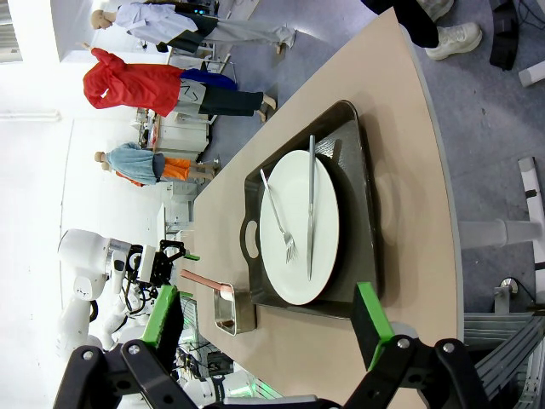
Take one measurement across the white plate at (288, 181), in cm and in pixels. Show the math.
Physical size ≈ 25.4 cm
Edge pixels: (299, 151), (299, 304)
Apparent size = 304 - 151 = 153 px
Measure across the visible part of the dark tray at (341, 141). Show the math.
Physical size ≈ 29.0 cm
Edge pixels: (298, 133), (316, 314)
Apparent size = sqrt((316 - 298)^2 + (314 - 133)^2) = 182 px
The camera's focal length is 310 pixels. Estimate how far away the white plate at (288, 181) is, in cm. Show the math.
Depth = focal length * physical size / apparent size = 310 * 25.4 / 153 = 51.5 cm
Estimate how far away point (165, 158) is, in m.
3.418
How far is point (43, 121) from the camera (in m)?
4.055
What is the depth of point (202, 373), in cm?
203.1
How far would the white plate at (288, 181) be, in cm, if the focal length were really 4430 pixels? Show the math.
Depth = focal length * physical size / apparent size = 4430 * 25.4 / 153 = 735.4 cm
